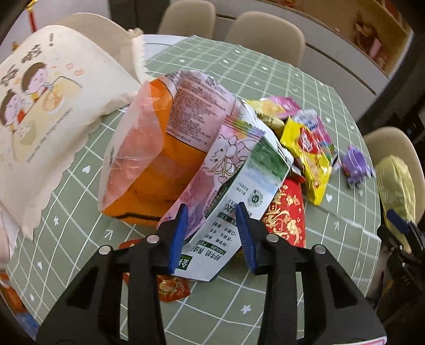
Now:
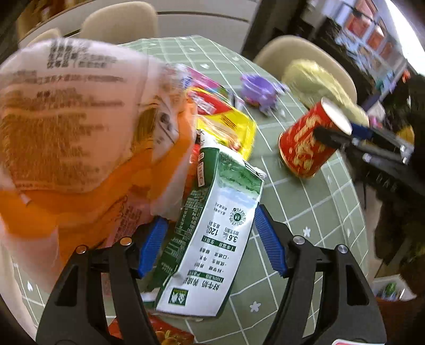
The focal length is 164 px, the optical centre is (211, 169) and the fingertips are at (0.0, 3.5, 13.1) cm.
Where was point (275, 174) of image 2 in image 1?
[329, 231]
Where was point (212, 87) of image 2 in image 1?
[326, 141]
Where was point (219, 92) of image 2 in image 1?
[329, 148]
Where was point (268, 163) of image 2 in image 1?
[330, 220]
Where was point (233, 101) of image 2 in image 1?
[334, 160]
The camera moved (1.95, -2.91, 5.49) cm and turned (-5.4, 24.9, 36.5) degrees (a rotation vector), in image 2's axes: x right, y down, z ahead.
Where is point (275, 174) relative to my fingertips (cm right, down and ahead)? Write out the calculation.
Match in image 1: (329, 231)
Lens distortion: too large to triangulate
Depth ≈ 19.2 cm
Right of the camera ≈ 8.0 cm
Down from the camera ≈ 0.7 cm
Offset = (right, down, depth) - fingertips = (8.0, 0.7, 19.2) - (0.0, 3.5, 13.1) = (8.0, -2.8, 6.1) cm
If I closed now, would that point be between the fingertips? no
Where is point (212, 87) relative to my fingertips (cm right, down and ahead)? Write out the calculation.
Match in image 1: (326, 141)
Lens distortion: too large to triangulate
Depth ≈ 19.2 cm
Right of the camera ≈ 0.1 cm
Down from the camera ≈ -10.5 cm
Offset = (right, down, depth) - fingertips = (0.1, -10.5, 19.2) - (0.0, 3.5, 13.1) = (0.1, -14.0, 6.1) cm
If I closed now, would that point be between the fingertips? no
